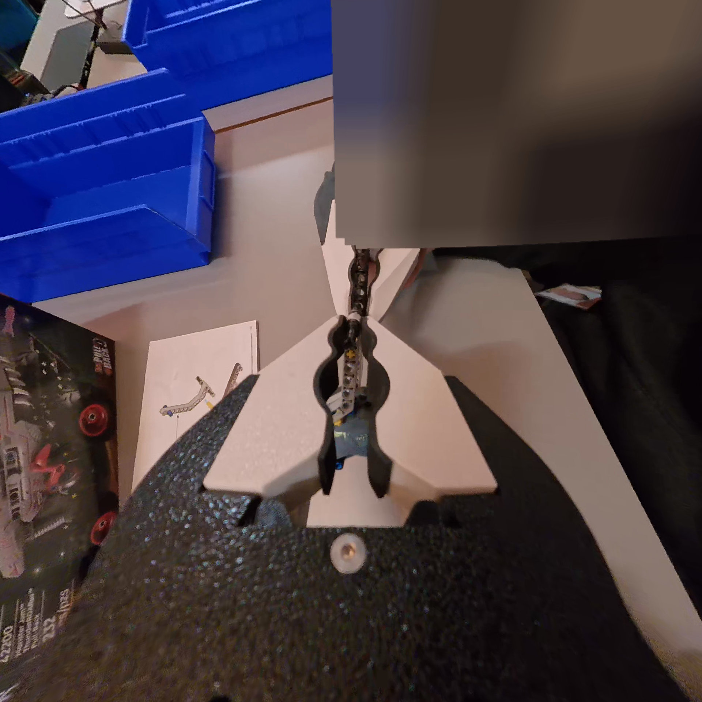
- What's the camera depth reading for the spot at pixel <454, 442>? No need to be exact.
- 7 centimeters.
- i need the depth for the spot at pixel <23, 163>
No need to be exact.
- 40 centimeters.
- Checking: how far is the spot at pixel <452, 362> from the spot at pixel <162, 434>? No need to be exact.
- 29 centimeters.
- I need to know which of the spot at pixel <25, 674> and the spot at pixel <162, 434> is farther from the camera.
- The spot at pixel <162, 434>.
